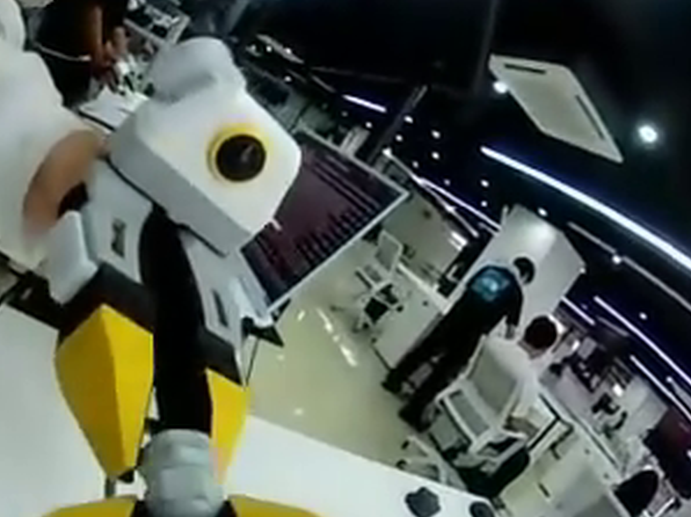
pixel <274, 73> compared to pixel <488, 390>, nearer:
pixel <488, 390>
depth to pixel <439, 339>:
3.7 metres
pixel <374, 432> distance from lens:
3.0 metres
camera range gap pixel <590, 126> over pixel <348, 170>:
2.3 metres
